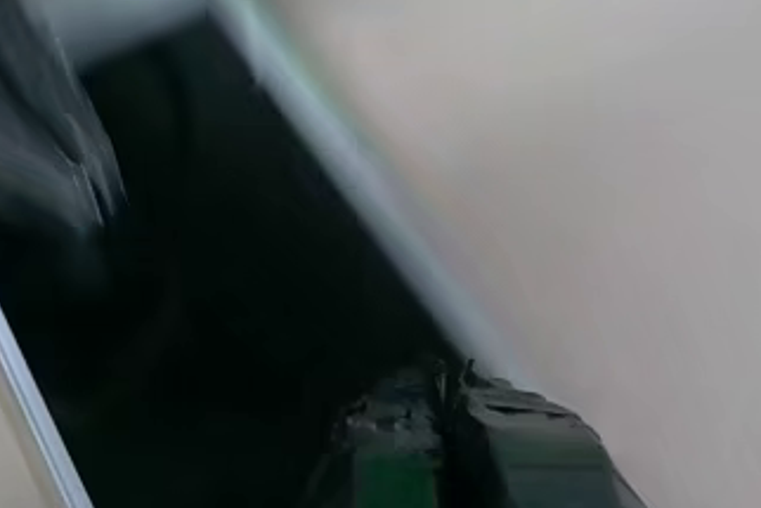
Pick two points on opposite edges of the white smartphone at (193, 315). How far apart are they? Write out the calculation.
True span ≈ 6.2 cm
Edge pixels: (24, 425), (398, 184)
Span in the image = √((398 − 24)² + (425 − 184)²) = 445 px
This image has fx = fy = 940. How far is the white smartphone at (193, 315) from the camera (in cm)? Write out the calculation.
Depth = focal length × true span ÷ span in the image = 940 × 6.2 ÷ 445 = 13.1 cm
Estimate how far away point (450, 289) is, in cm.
12.9
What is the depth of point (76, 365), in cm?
12.6
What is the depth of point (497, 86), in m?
0.142
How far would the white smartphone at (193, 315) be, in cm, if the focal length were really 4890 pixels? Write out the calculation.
Depth = focal length × true span ÷ span in the image = 4890 × 6.2 ÷ 445 = 68.1 cm
